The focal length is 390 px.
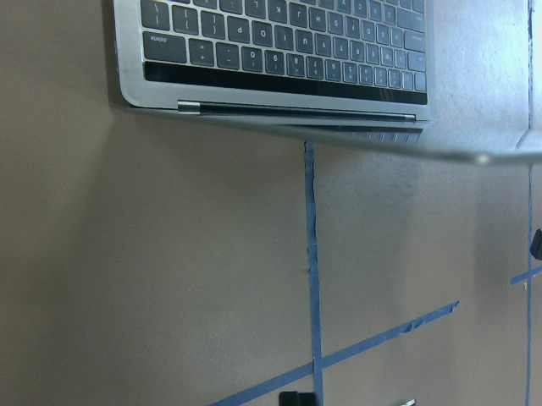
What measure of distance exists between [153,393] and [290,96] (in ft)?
0.742

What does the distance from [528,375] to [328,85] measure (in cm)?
54.3

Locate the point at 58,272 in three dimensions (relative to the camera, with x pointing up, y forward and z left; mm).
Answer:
(-38, 220, 119)

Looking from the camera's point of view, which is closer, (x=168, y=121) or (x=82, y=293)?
(x=82, y=293)

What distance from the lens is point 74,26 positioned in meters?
0.219

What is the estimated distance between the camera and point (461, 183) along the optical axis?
44.7 centimetres

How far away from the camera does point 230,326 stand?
0.934 ft

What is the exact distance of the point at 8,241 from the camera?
20.6 cm

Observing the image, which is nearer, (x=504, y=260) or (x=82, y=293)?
(x=82, y=293)

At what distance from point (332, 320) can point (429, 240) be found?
0.151m

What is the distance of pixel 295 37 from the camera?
0.295 meters

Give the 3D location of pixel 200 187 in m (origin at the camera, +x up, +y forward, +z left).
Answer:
(0.012, 0.266, 0.048)

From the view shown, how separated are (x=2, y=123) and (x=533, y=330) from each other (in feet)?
2.228

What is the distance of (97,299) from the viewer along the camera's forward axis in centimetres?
23.3

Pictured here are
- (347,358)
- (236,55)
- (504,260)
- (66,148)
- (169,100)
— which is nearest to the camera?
(66,148)

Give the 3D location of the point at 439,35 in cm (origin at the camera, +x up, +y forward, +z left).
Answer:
(17.7, 41.0, -17.6)

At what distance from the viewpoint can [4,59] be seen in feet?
0.660

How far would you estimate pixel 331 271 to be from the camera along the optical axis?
0.338 metres

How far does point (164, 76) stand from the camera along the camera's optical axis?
24.0cm

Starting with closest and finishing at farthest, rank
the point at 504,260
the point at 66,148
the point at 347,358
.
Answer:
the point at 66,148 → the point at 347,358 → the point at 504,260

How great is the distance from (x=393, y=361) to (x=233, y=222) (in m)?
0.233

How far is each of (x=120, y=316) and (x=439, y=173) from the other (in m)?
0.341

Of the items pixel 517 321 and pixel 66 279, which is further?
pixel 517 321
